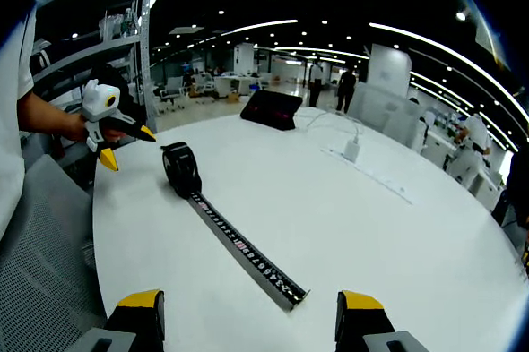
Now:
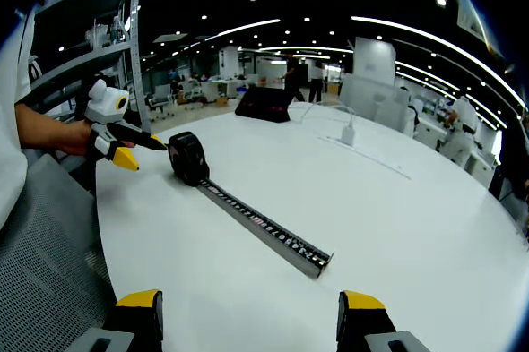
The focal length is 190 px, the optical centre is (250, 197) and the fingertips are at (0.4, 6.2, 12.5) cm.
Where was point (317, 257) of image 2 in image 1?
[293, 292]
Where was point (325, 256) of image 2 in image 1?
[301, 292]
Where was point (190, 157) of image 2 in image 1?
[181, 169]
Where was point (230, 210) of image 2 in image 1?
[216, 229]
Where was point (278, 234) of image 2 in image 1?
[258, 262]
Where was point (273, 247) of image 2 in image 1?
[252, 275]
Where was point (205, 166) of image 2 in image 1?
[198, 178]
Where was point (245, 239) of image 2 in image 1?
[226, 263]
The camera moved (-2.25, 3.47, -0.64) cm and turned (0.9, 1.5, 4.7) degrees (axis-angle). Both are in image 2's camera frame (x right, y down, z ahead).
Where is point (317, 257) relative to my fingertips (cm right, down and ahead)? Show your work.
Same point in image 1: (293, 292)
Lens distortion: too large to triangulate
Depth by eye: about 18.4 cm
Right of the camera: about 7.1 cm
Down from the camera: about 6.3 cm
Offset = (right, down, depth) - fingertips = (7.1, 6.3, 18.4) - (0.4, 6.2, 12.5) = (6.7, 0.1, 5.9) cm
Between the fingers? no
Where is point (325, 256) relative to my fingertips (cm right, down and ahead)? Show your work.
Same point in image 1: (301, 292)
Lens distortion: too large to triangulate
Depth by eye: about 18.3 cm
Right of the camera: about 7.9 cm
Down from the camera: about 6.2 cm
Offset = (right, down, depth) - fingertips = (7.9, 6.2, 18.3) - (0.4, 6.2, 12.5) = (7.5, 0.0, 5.8) cm
Between the fingers? no
